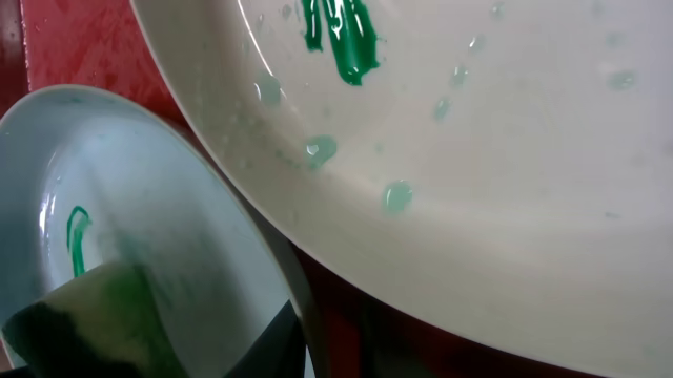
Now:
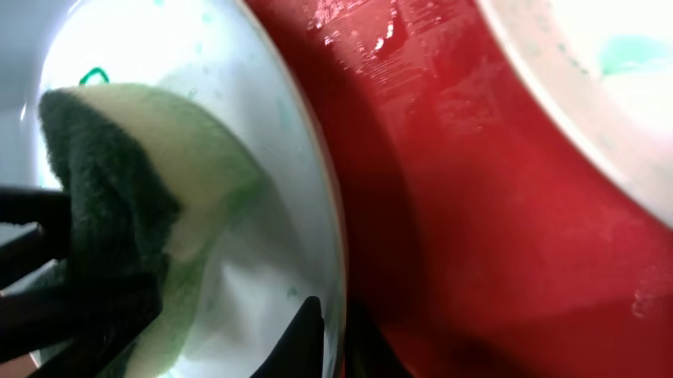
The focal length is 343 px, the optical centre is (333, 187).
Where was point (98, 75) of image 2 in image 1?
[75, 209]
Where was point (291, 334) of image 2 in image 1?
on the gripper
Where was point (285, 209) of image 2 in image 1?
[245, 293]
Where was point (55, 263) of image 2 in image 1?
out of view
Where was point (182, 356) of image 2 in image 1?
out of view
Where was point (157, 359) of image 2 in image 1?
out of view
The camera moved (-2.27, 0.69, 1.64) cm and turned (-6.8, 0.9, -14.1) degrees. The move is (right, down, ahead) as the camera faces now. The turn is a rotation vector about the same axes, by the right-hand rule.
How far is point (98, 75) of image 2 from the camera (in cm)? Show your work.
Same point in image 1: (75, 209)
Lens distortion: small
Corrected for the turn = (75, 209) rotated by (6.8, -0.9, 14.1) degrees = (71, 103)
Shift in y = 103 - 75 = 28 px
Pixels from centre = 103 - 187 = -84 px
Depth = (focal length · move down - pixels from centre · move ahead) / shift = (343 · 0.69 - (-84) · 1.64) / 28 = (236.67 - (-137.76)) / 28 = 374.43 / 28 = 13.4 cm
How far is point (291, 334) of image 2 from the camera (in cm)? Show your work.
Same point in image 1: it moves with the camera, so can't triangulate
Depth by eye ≈ 7.0 cm
